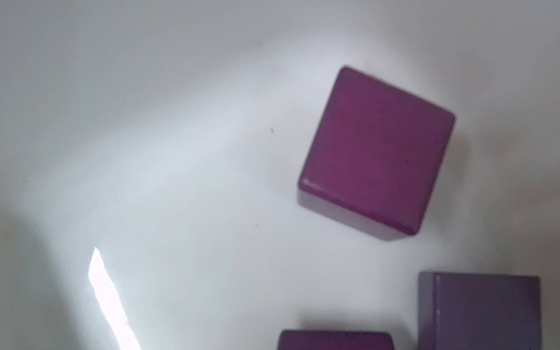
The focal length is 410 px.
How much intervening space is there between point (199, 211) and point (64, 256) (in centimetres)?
3.7

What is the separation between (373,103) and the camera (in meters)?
0.09

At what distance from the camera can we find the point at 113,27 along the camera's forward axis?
0.09 m

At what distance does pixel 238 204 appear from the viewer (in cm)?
12.0

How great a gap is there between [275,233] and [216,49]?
1.88 inches

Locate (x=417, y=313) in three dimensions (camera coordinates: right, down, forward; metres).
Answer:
(0.040, 0.038, 0.112)

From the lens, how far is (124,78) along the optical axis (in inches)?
4.06

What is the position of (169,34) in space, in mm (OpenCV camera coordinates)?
(-24, -28, 99)

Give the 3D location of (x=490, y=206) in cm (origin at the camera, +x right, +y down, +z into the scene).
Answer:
(6.2, 0.9, 11.4)

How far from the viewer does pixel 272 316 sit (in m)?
0.11

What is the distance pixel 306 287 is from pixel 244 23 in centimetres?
6.6

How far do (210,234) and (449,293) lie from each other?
0.220 ft

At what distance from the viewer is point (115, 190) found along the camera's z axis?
0.397ft

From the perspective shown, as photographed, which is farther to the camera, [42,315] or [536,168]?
[42,315]

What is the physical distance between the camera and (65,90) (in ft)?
0.32

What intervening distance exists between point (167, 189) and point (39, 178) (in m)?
0.03

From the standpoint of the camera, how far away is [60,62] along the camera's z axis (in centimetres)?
9.1

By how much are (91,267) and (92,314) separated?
0.47 inches

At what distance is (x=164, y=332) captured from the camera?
0.377 feet

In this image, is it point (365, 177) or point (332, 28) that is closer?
point (365, 177)

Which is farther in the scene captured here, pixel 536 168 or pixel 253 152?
pixel 253 152
